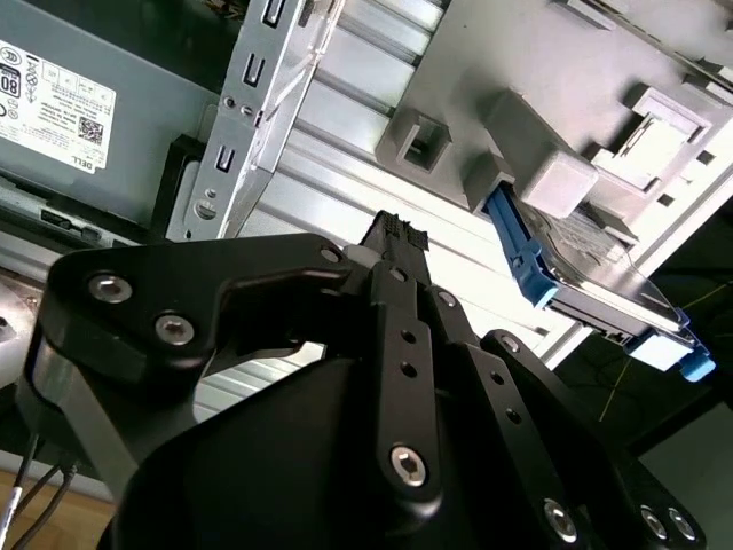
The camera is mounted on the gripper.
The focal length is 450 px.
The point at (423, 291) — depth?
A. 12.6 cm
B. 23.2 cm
A
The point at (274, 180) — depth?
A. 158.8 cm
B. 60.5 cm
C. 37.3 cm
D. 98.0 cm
C
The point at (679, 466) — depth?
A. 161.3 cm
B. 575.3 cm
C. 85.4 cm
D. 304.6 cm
A
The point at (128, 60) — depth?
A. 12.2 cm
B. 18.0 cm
B
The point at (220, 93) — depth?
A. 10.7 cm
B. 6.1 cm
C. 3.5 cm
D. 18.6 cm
D
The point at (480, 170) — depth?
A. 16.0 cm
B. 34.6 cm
B
